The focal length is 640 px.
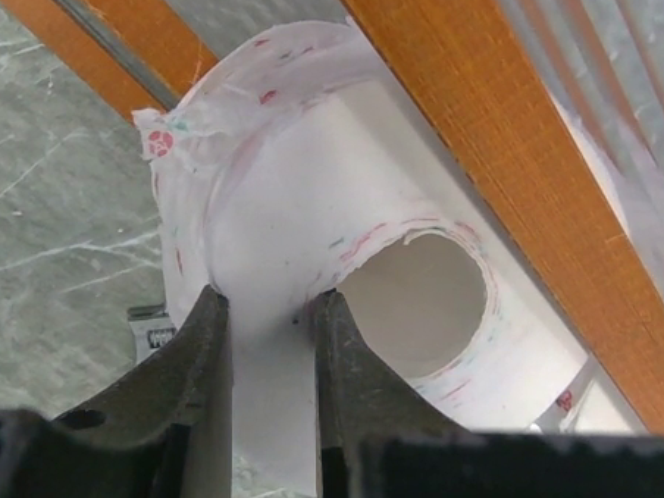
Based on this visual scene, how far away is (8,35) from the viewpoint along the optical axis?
0.335m

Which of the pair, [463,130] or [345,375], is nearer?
[345,375]

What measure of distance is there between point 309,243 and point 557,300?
0.057m

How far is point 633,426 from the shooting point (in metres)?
0.222

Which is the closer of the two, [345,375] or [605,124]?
[345,375]

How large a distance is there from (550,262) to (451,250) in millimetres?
26

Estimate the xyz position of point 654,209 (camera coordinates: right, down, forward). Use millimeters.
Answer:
(74, -9, 148)

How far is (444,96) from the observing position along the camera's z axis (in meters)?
0.109

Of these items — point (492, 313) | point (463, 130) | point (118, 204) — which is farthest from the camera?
point (118, 204)

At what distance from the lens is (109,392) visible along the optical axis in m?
0.082

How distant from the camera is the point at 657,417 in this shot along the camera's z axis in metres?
0.178

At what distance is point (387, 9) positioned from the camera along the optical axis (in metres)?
0.098

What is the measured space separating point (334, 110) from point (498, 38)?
0.042 metres

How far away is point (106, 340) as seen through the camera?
444 millimetres

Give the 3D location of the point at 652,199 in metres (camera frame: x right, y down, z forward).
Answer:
(0.074, -0.012, 0.147)

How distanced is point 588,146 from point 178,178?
94mm

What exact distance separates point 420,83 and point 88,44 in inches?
10.91

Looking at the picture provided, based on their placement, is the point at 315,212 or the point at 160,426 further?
the point at 315,212

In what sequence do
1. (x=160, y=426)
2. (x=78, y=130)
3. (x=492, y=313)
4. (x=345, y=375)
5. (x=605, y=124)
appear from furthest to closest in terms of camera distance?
(x=78, y=130), (x=492, y=313), (x=605, y=124), (x=345, y=375), (x=160, y=426)

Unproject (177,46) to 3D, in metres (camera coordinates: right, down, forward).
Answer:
(-0.054, -0.071, 0.217)

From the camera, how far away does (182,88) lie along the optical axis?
224 millimetres

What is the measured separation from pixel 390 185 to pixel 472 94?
3.7cm

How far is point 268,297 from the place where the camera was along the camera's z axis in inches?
5.51
